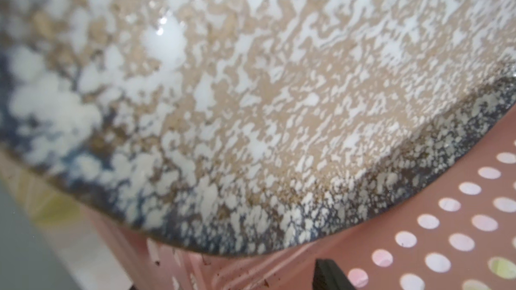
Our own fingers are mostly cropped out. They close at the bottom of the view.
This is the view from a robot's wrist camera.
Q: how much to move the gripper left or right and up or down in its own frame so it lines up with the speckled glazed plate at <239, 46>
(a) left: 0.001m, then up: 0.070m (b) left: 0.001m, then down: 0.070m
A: a
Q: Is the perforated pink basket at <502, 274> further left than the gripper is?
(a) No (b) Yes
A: a
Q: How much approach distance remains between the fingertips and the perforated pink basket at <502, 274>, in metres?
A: 0.012m
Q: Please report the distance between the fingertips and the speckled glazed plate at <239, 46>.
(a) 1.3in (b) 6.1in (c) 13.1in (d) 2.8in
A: d
